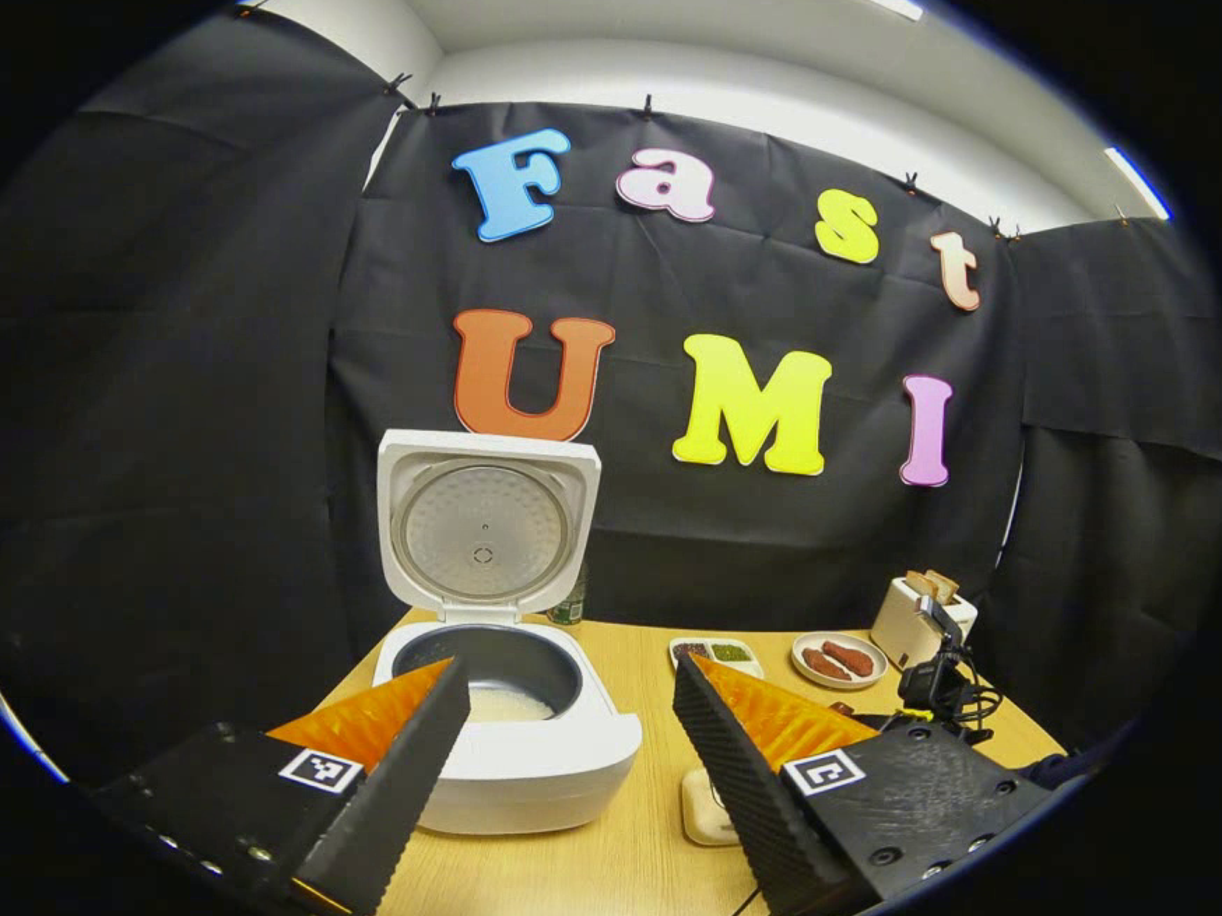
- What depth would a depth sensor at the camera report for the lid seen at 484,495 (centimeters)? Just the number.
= 43.3
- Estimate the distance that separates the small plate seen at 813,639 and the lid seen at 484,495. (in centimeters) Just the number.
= 67.1
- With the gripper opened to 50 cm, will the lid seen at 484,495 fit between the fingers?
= yes
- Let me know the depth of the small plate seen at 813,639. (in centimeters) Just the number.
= 70.6
